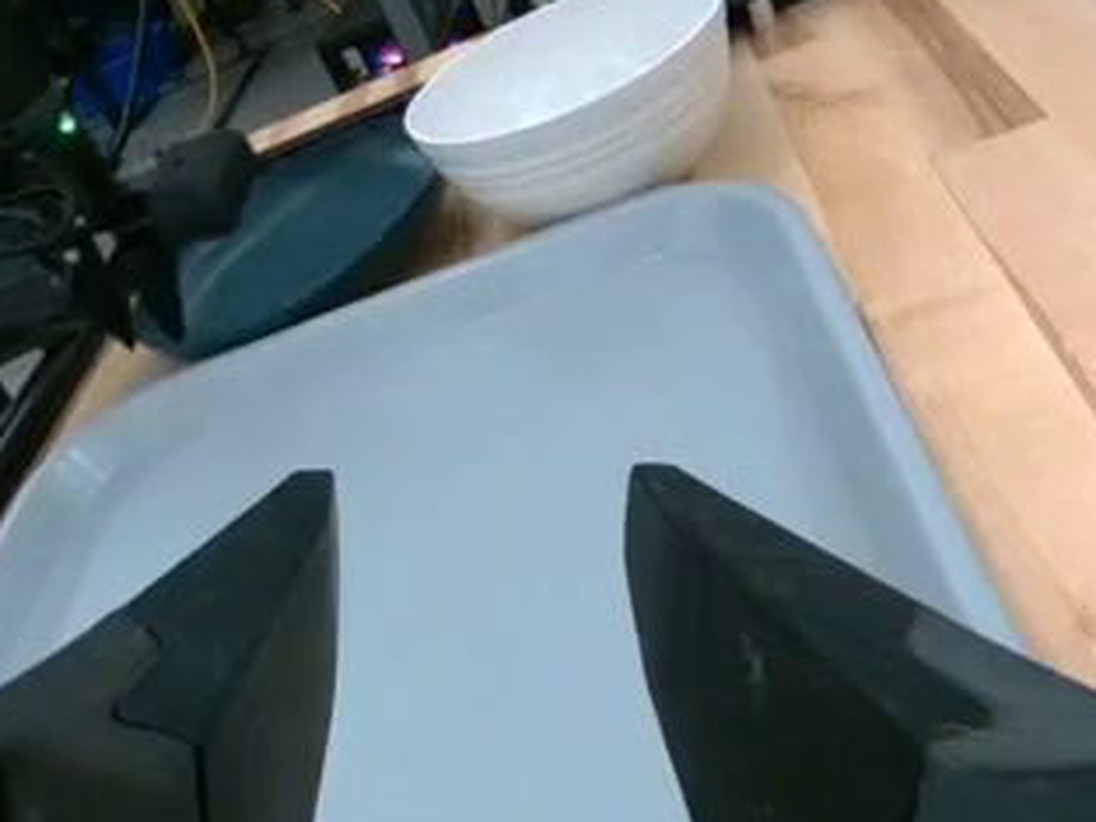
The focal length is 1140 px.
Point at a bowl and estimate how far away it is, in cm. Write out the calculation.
Position in the image: (572, 117)
Edges: (433, 159), (728, 47)
Span in pixels = sqrt((728 - 433)**2 + (159 - 47)**2) = 316 px
Actual span ~ 13.3 cm
Depth = focal length * actual span / span in pixels = 1140 * 13.3 / 316 = 48.0 cm
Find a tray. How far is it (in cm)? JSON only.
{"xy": [649, 334], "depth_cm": 43.2}
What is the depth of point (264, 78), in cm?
389.3
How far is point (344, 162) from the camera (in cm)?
70.5
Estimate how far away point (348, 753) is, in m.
0.328
